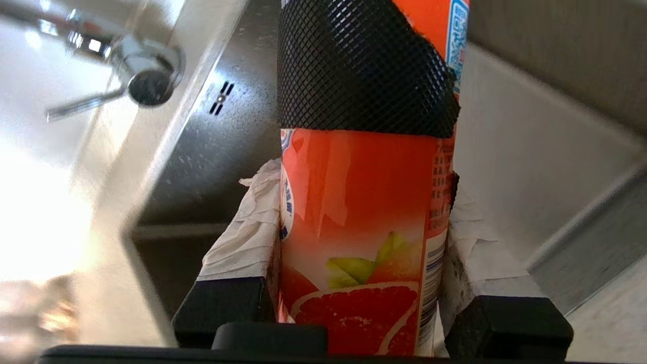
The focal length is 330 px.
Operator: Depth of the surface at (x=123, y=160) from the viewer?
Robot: 47.7 centimetres
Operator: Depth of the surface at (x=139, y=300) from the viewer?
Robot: 42.9 centimetres
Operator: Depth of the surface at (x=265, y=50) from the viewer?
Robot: 41.1 centimetres
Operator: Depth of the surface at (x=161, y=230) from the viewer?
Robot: 52.2 centimetres
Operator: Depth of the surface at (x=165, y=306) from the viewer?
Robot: 43.3 centimetres
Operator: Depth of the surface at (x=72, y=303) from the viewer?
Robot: 55.0 centimetres
